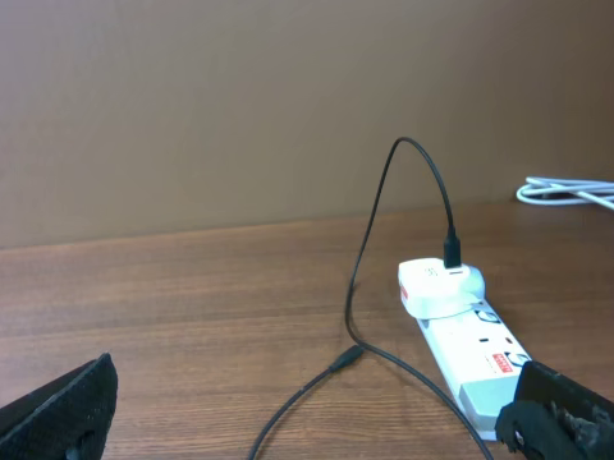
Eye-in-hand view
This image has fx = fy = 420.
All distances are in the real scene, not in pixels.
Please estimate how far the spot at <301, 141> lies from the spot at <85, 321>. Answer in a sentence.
Taking depth into account, the spot at <301, 141> and the spot at <85, 321> are 35.3 cm apart.
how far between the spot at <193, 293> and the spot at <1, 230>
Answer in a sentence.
The direct distance between the spot at <193, 293> and the spot at <1, 230> works out to 39.0 cm.
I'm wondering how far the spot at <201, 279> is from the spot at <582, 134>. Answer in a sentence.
Going straight from the spot at <582, 134> to the spot at <201, 279> covers 57.1 cm.
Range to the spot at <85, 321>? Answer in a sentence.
The distance between the lens and the spot at <85, 321> is 45.6 cm.
